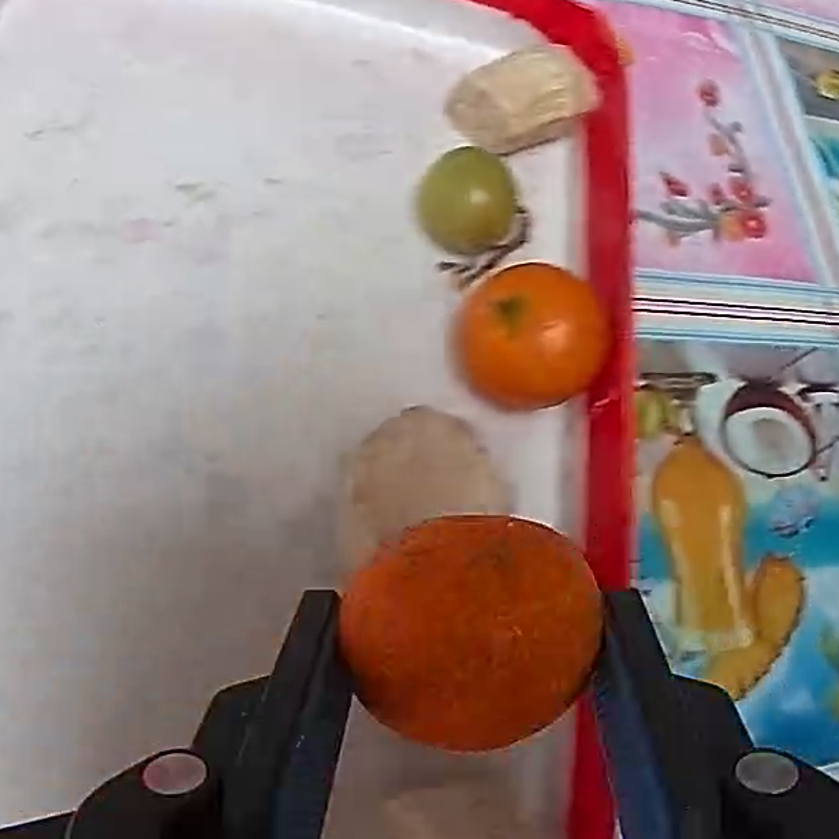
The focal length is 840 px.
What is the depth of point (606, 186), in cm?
23.3
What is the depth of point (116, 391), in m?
0.184
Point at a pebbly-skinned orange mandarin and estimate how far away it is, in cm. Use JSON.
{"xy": [469, 631], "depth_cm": 10.0}
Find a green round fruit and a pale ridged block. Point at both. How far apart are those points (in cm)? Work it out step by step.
Green round fruit: at (465, 197), depth ≈ 21.3 cm
Pale ridged block: at (521, 100), depth ≈ 23.0 cm
Gap in the image plane ≈ 3.7 cm
Depth gap = 23.0 − 21.3 = 1.7 cm
Distance = √(gap in the image plane² + depth gap²) = √(3.7² + 1.7²) = 4.1 cm
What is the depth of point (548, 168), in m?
0.251
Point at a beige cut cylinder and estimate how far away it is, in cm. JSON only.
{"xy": [422, 473], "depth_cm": 17.0}
